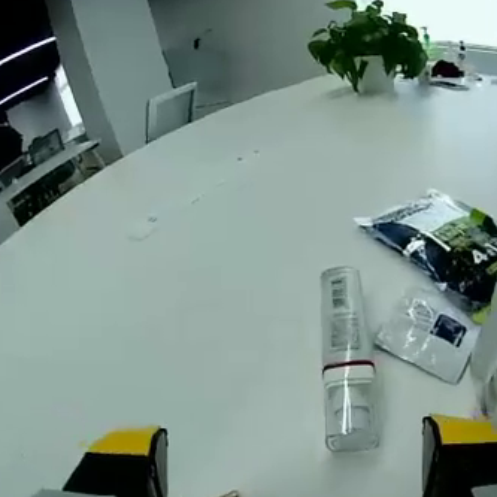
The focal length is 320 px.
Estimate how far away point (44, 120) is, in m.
3.40
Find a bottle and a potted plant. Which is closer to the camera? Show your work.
Bottle: at (347, 364), depth ≈ 15.9 cm
Potted plant: at (373, 47), depth ≈ 68.8 cm
Depths: 15.9 < 68.8
Closer to the camera: bottle
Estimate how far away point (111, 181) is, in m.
0.66
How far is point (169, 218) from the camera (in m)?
0.41
